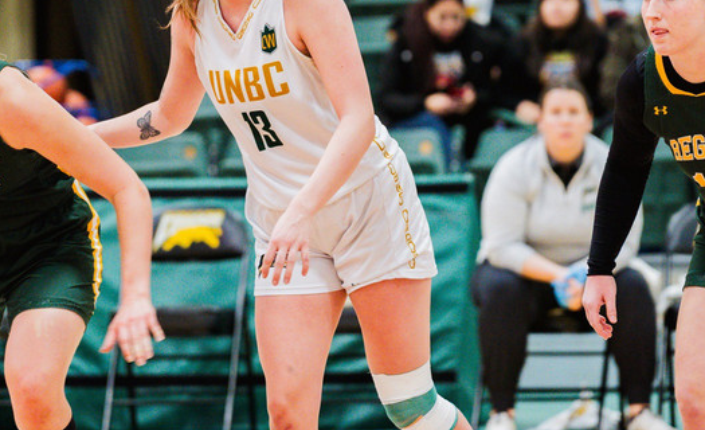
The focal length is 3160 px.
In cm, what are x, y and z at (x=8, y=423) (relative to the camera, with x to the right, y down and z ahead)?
(-148, 90, 1364)

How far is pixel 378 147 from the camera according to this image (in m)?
6.94

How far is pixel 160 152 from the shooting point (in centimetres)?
1616

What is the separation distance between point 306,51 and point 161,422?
6.98m

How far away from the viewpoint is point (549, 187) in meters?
12.6

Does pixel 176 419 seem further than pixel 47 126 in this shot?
Yes

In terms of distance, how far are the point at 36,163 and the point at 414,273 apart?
86 centimetres

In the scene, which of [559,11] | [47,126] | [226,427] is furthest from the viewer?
[559,11]

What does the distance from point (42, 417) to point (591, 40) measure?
8910mm

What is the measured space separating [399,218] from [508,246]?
5.54 metres

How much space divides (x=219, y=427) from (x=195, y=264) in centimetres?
71

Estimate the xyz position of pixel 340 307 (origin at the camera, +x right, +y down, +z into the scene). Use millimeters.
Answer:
(-26, 202, 6934)

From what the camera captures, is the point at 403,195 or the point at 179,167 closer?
the point at 403,195

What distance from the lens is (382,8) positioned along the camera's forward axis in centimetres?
1884

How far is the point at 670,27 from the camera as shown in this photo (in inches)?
250

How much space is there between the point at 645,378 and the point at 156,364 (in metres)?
2.33

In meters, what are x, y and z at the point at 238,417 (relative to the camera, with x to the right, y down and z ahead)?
(-0.49, 0.86, 13.50)

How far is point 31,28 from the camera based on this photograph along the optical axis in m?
29.0

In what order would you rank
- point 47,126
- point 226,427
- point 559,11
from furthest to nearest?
point 559,11 > point 226,427 > point 47,126

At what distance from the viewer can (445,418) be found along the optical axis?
272 inches

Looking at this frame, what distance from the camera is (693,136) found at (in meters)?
6.56

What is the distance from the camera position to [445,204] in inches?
510
